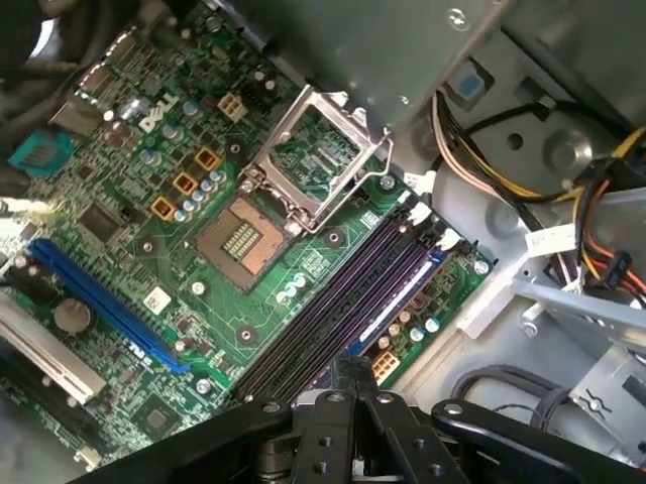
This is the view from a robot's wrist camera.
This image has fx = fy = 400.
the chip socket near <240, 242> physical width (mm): 40
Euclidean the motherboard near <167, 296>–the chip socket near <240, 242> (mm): 53
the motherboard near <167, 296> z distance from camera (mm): 228
